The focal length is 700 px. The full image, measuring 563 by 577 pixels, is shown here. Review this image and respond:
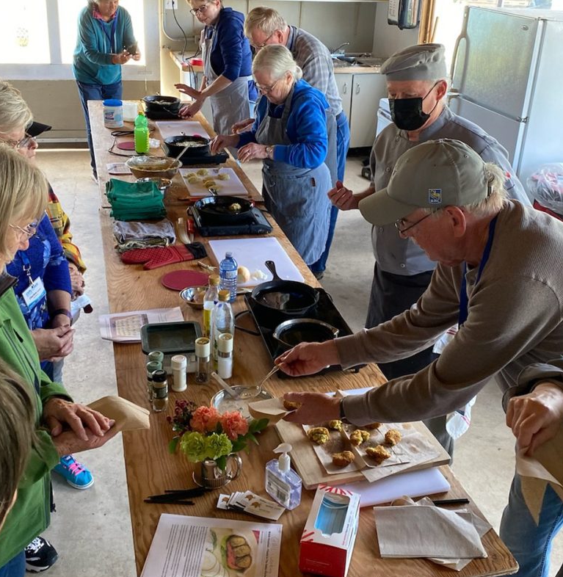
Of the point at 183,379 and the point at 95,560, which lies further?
the point at 95,560

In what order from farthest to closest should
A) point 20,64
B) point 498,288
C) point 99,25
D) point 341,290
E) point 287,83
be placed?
point 20,64 > point 99,25 > point 341,290 > point 287,83 > point 498,288

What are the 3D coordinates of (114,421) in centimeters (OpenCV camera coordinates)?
(-40, 32, 169)

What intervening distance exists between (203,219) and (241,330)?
0.96 metres

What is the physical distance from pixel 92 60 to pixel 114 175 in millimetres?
2563

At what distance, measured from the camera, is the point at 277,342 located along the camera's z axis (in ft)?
7.50

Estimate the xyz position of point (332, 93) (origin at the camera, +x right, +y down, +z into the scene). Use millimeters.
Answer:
(352, -1347, 4893)

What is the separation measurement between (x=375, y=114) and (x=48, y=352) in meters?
5.45

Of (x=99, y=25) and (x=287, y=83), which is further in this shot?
(x=99, y=25)

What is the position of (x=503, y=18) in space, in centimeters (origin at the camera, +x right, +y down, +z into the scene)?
(133, -162, 425)

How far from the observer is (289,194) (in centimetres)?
387

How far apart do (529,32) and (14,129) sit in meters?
2.92

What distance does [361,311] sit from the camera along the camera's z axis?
14.9 ft

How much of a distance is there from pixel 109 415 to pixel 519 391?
3.17 feet

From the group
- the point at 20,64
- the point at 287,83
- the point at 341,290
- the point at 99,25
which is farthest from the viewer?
the point at 20,64

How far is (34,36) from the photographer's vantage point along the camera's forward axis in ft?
23.9

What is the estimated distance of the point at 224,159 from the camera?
424 centimetres

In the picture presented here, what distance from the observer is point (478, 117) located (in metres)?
4.58

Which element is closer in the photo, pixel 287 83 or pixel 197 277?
pixel 197 277

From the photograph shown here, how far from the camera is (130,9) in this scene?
7371 mm

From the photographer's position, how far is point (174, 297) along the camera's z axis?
2.70 m

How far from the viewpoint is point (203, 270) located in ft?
9.52

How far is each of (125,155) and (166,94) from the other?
146 inches
